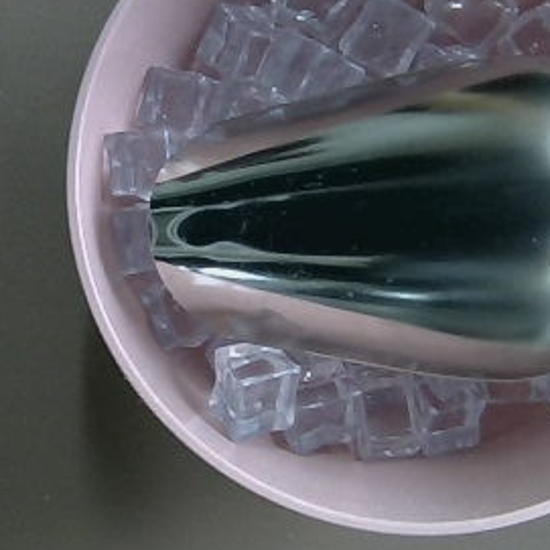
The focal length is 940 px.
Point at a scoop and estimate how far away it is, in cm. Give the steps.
Location: (459, 222)
Endpoints: (489, 67), (519, 376)
Apparent size = √((519 - 489)² + (376 - 67)²) = 310 px
Real size ≈ 8.9 cm
Distance = focal length · real size / apparent size = 940 · 8.9 / 310 = 27.0 cm
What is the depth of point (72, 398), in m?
0.359
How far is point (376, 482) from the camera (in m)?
0.291
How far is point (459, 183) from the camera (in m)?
0.255
